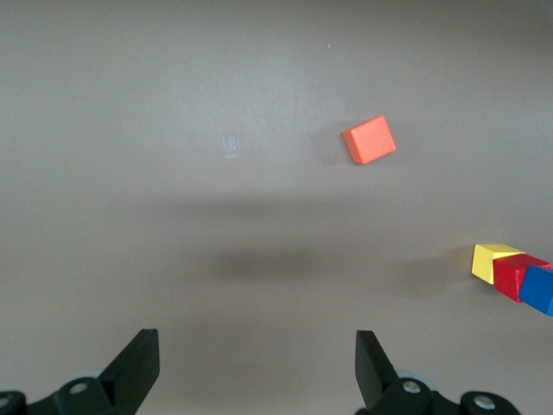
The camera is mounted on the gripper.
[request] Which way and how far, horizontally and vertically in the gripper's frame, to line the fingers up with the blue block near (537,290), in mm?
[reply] 341 right and 62 down
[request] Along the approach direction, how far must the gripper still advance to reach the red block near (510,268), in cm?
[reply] 29.2
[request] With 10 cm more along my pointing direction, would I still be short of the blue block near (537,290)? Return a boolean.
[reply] True
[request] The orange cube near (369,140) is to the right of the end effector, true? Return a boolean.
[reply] True
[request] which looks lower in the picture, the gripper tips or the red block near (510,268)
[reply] The gripper tips
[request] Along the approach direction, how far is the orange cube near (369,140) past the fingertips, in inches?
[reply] 11.6
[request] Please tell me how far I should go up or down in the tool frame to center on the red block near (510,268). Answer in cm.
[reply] 4.2 down
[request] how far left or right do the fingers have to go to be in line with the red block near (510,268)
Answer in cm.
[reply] 32.9 right
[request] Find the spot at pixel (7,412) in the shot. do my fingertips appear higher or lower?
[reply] Higher
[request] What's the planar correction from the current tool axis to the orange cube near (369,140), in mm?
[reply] 130 right and 131 up
